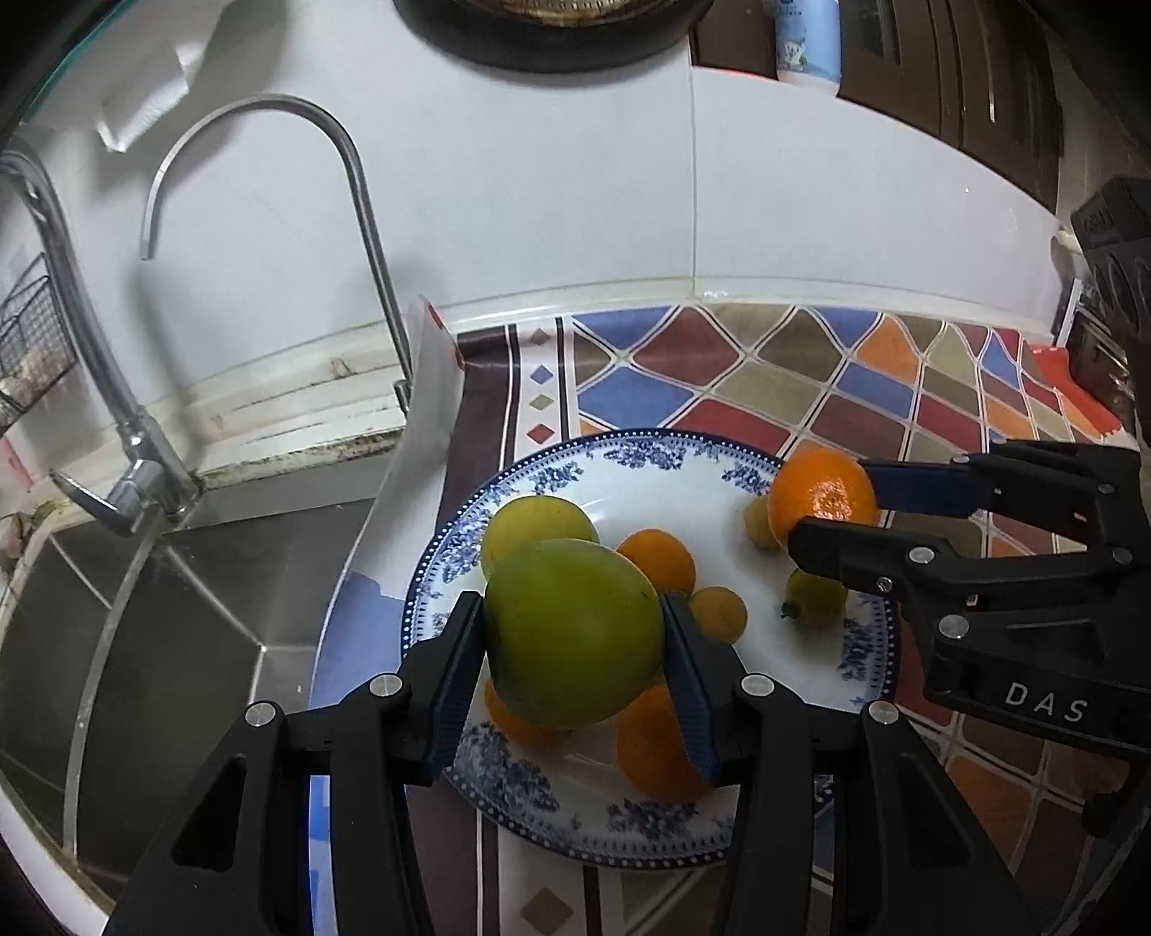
Adding atmospheric haze in post, where far objects fade toward gray, which of the large green fruit at (572, 632) or the curved faucet would keep more of its original color?
Answer: the large green fruit
Scanning the photo bottom row first and moving up, which gets encountered earlier, the curved faucet or the orange at (821, 497)?
Answer: the orange
Would it be correct to say the curved faucet sits farther from the lens than the large green fruit at (572, 632)?
Answer: yes
If a robot asked for the rightmost of the curved faucet and the large green fruit at (572, 632) picked the curved faucet, did it make a mistake?
Answer: yes
If the image is read out row by row starting from the top, is the curved faucet reached before the orange at (821, 497)?
Answer: yes
Splitting the photo down the middle, which half would be safe to throw away if the curved faucet is needed, left or right?
Answer: right
